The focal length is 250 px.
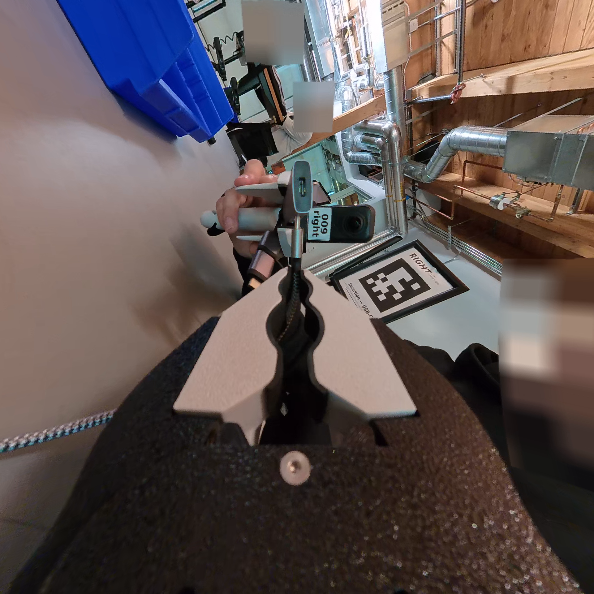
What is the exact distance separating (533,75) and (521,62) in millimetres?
634

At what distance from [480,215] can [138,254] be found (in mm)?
4406

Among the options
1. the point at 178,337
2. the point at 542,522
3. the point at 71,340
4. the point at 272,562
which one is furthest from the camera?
the point at 542,522

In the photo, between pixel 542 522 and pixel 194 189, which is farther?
pixel 194 189

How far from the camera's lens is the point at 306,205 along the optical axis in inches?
4.57

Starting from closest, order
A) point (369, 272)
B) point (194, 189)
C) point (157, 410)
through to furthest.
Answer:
point (157, 410), point (194, 189), point (369, 272)

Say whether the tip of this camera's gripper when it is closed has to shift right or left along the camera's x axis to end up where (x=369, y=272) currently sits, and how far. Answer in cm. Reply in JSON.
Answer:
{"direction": "right", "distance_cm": 23.4}

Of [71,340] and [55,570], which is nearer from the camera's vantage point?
[55,570]

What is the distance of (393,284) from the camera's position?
74.3cm

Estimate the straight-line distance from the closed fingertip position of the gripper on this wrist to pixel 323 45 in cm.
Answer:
667.8

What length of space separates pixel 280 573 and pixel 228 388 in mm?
39

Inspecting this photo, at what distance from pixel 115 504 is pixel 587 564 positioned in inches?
13.75

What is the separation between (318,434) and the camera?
12.02 inches

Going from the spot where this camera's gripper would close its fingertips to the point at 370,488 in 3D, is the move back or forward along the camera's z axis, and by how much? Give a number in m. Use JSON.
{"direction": "back", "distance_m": 0.105}

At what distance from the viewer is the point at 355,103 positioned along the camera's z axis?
4477mm

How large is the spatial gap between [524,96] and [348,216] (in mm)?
3553

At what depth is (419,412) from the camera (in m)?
0.064

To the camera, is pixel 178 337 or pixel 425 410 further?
pixel 178 337

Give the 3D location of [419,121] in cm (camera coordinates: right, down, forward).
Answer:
(183.8, -262.9, 372.5)

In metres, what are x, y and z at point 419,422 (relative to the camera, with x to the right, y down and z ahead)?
(0.031, 0.031, 0.062)

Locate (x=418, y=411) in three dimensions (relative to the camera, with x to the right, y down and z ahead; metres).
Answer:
(0.031, 0.030, 0.065)

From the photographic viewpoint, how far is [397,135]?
312.4cm

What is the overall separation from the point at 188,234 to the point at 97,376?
217 millimetres

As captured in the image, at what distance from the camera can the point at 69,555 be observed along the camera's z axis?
0.133 feet

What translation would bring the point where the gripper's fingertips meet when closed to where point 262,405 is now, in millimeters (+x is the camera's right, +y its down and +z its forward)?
(-10, 44, -84)

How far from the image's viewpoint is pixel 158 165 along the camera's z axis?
300mm

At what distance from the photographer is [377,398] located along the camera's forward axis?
68 millimetres
